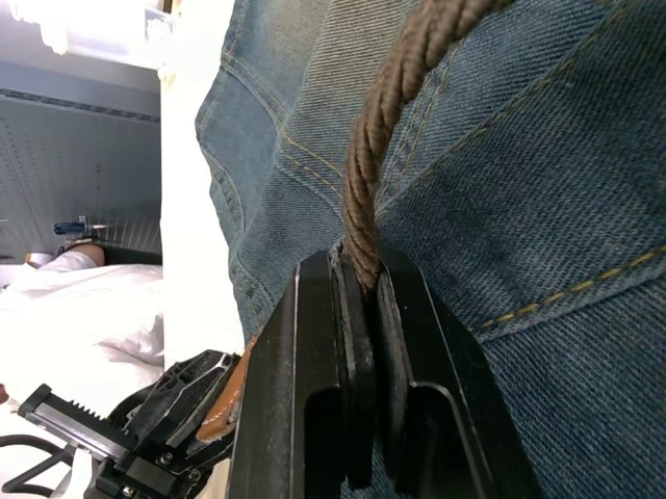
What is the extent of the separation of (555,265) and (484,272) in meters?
0.015

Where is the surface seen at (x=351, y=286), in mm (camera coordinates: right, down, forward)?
(4, 7, 74)

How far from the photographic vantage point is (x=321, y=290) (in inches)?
2.78

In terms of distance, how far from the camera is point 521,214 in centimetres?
8.7

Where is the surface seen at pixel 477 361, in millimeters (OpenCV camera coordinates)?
(23, 18, 63)

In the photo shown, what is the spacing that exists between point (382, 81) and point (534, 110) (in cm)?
4.0

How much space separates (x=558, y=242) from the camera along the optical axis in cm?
8.1

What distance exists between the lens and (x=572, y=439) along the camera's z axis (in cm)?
7.8

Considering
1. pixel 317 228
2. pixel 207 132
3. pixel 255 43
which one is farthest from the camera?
pixel 207 132

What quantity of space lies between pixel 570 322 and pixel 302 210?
100 millimetres

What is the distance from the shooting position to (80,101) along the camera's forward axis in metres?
0.807

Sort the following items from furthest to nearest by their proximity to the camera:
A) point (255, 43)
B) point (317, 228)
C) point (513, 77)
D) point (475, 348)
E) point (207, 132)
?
1. point (207, 132)
2. point (255, 43)
3. point (317, 228)
4. point (513, 77)
5. point (475, 348)

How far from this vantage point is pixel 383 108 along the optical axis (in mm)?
65

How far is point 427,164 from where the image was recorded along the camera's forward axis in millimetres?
107

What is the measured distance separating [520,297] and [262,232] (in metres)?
0.116

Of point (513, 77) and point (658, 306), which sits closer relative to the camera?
point (658, 306)

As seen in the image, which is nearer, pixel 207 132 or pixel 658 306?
pixel 658 306

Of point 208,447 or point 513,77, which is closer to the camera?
point 513,77

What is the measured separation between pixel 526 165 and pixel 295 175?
9.3cm

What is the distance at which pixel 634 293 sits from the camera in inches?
2.80

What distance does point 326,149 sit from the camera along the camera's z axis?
0.501 feet

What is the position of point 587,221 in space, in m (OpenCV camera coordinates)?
(0.050, -0.005, 0.078)

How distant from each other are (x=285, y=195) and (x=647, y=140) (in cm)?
11.9
